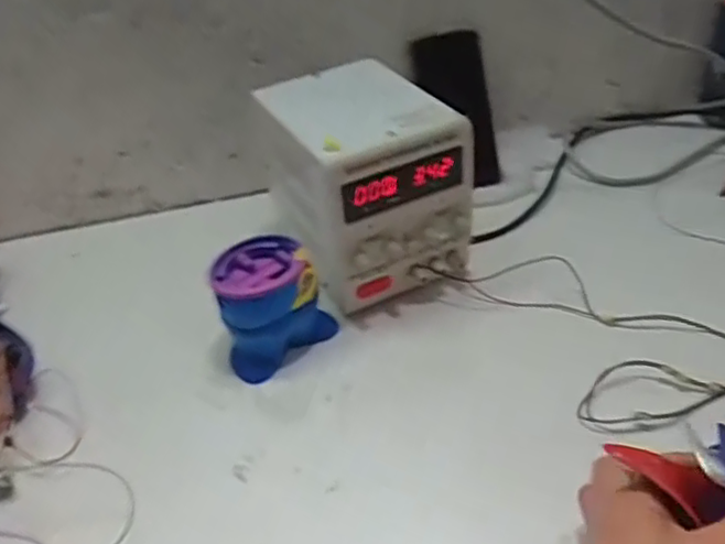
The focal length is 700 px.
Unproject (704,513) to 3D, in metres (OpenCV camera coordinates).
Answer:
(0.168, 0.119, 0.344)

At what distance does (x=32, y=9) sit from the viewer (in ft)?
2.019

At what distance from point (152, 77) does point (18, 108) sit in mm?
130

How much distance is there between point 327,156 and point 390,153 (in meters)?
0.049

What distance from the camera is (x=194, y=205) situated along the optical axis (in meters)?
0.785

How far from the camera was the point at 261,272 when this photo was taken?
565 mm

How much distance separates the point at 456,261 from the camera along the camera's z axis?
62.2cm

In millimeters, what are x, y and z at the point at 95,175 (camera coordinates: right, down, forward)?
(-276, -100, 723)

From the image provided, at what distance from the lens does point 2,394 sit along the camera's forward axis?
1.696 ft

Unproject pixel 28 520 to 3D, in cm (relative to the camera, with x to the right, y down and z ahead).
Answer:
(-22.5, 16.7, 47.1)

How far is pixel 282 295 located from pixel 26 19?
1.142 feet

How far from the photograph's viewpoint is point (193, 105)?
714mm

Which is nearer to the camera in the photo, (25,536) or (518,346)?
(25,536)

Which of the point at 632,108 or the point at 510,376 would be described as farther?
the point at 632,108

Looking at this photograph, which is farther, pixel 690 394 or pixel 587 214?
pixel 587 214

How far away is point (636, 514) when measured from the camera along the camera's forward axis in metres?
0.351

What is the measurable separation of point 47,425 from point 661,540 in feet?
1.410

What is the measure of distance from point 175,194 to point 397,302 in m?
0.303

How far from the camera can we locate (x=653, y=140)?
0.805m

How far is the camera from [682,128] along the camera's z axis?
0.808 metres

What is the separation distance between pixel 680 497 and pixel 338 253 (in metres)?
0.304

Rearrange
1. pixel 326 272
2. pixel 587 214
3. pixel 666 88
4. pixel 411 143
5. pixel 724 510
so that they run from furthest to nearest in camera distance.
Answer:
pixel 666 88
pixel 587 214
pixel 326 272
pixel 411 143
pixel 724 510

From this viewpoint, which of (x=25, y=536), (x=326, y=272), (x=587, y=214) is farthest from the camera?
(x=587, y=214)
